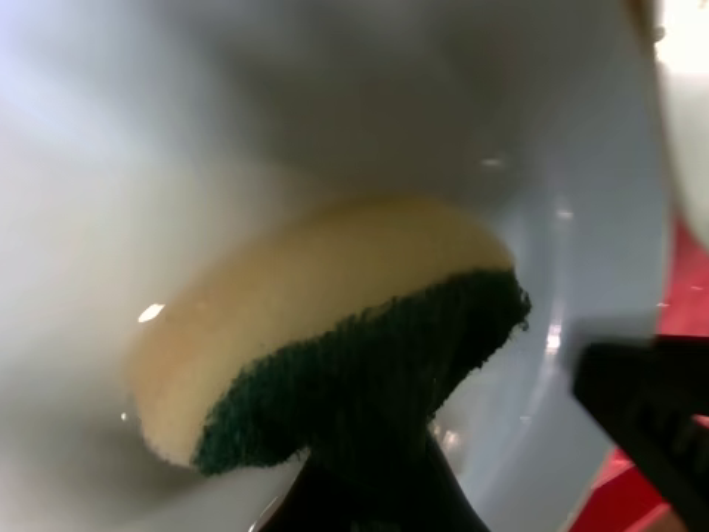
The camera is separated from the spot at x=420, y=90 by 7.6 centimeters.
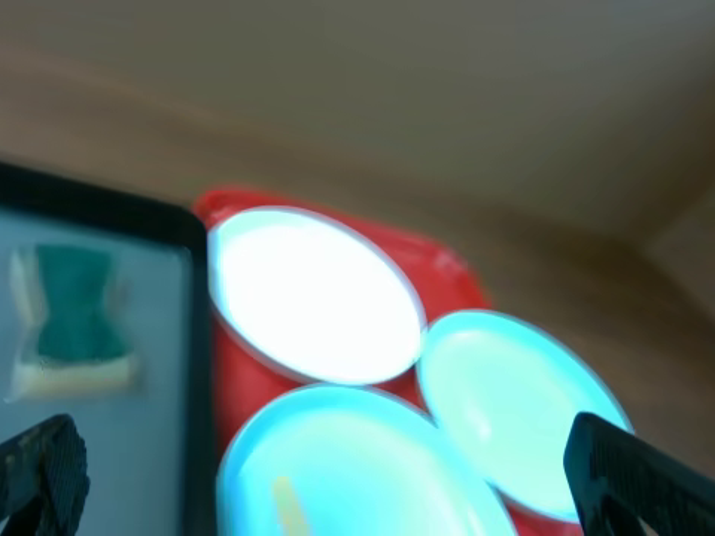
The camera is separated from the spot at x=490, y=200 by 81.8 centimeters.
